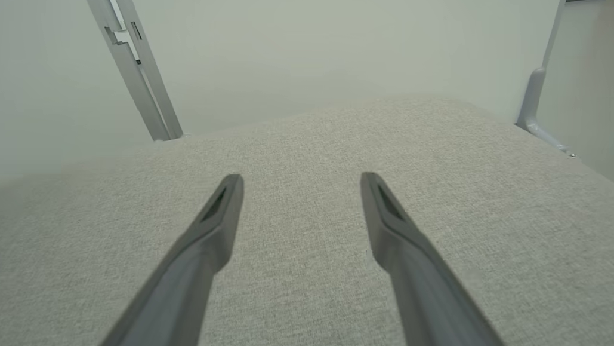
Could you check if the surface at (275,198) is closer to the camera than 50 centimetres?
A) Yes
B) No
A) Yes
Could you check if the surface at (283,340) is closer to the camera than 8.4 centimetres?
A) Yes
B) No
B) No
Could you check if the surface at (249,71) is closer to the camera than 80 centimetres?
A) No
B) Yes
B) Yes
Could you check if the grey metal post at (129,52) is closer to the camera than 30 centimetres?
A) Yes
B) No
B) No
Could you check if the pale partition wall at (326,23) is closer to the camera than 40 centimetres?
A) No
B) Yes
A) No
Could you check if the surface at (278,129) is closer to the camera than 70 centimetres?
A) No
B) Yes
B) Yes
